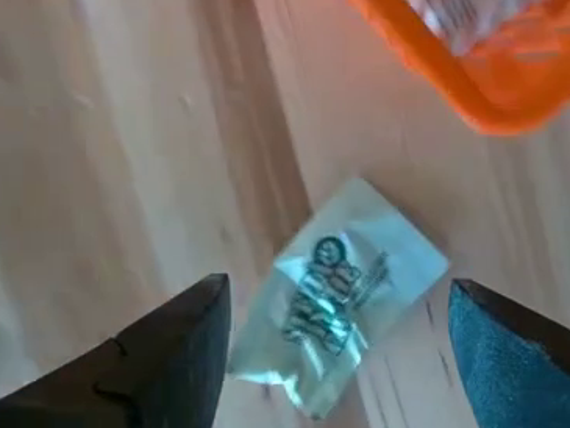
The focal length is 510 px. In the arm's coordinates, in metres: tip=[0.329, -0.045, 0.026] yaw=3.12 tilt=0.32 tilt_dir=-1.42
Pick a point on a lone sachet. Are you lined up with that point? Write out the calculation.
Lone sachet: pixel (330, 314)
Where the gripper would land: (345, 285)
Gap right in the picture ~ -0.004 m
Gap up in the picture ~ -0.008 m
Picture right, in the arm's axes = (cos(yaw), sin(yaw)) = (cos(3.12), sin(3.12)) = (-1.000, 0.022)
Picture up, in the arm's axes = (-sin(yaw), cos(yaw)) = (-0.022, -1.000)
Move = gap right * picture right + gap up * picture up = -0.004 * (-1.000, 0.022) + (-0.008) * (-0.022, -1.000) = (0.004, 0.008) m
New position = tip + move = (0.329, -0.045) + (0.004, 0.008) = (0.333, -0.037) m
Length of the move = sqrt(0.004**2 + 0.008**2) = 0.009 m
Lined up (within 0.02 m)? 0.009 < 0.02, so yes
